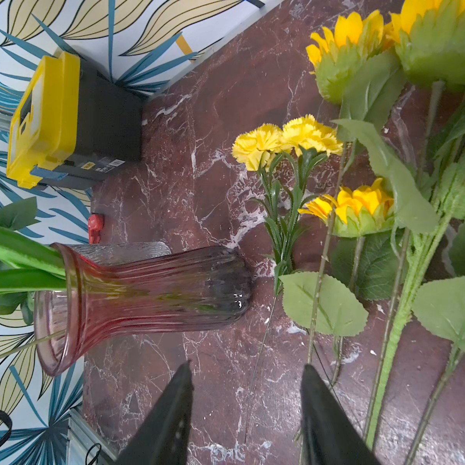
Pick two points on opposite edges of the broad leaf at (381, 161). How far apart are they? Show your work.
True size ~ 9.1 cm
Opposite edges: (355, 120), (427, 232)
Apparent size = sqrt((427 - 355)**2 + (232 - 120)**2) = 133 px
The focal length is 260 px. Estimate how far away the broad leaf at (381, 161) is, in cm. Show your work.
Depth = focal length * true size / apparent size = 260 * 9.1 / 133 = 17.8 cm
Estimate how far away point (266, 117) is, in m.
0.359
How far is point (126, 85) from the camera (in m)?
0.575
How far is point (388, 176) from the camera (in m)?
0.191
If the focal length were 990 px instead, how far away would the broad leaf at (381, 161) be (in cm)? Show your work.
Depth = focal length * true size / apparent size = 990 * 9.1 / 133 = 67.7 cm
